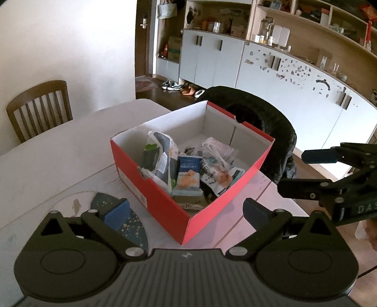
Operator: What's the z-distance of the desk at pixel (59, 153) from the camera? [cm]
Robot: 40.5 cm.
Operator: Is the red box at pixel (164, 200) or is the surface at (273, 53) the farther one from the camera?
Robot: The surface at (273, 53) is the more distant one.
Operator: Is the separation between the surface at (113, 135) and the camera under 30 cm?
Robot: No
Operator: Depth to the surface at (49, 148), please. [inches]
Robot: It's roughly 16.2 in from the lens.
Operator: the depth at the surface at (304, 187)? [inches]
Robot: Depth: 5.0 in.
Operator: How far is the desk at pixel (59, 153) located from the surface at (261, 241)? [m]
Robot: Around 0.523 m.
